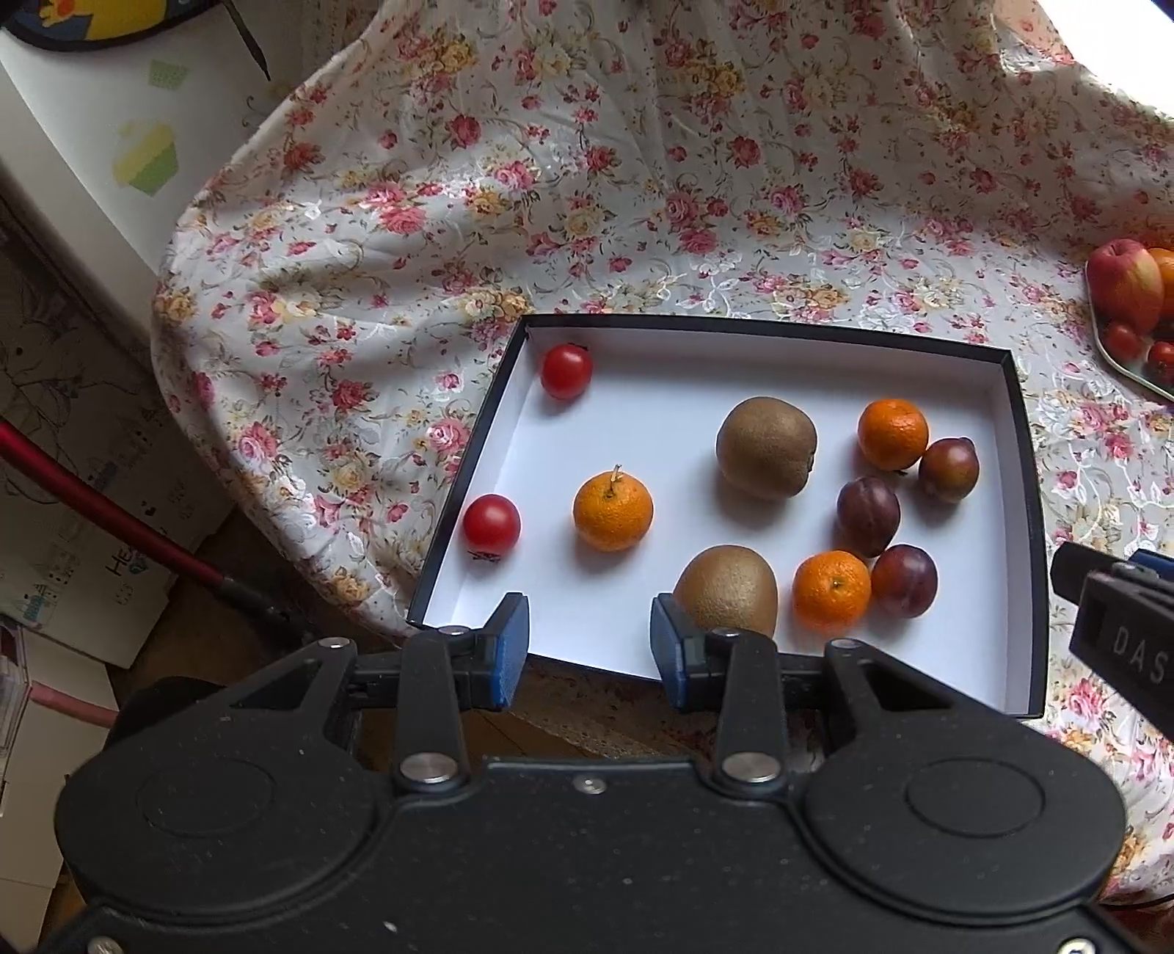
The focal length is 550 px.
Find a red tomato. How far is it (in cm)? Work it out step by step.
Position in the image: (569, 362)
Endpoints: (561, 399), (572, 344)
Span in pixels = √((572 − 561)² + (399 − 344)²) = 56 px
Physical span ≈ 3.6 cm
Depth = focal length × physical span / span in pixels = 550 × 3.6 / 56 = 35.4 cm
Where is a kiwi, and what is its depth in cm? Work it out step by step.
Position in the image: (764, 439)
Endpoints: (720, 430), (812, 464)
Span in pixels = √((812 − 720)² + (464 − 430)²) = 98 px
Physical span ≈ 5.2 cm
Depth = focal length × physical span / span in pixels = 550 × 5.2 / 98 = 29.2 cm
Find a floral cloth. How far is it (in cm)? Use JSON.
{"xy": [919, 166], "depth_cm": 35.6}
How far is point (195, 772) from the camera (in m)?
0.048
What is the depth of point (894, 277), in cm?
36.2
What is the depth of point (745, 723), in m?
0.069
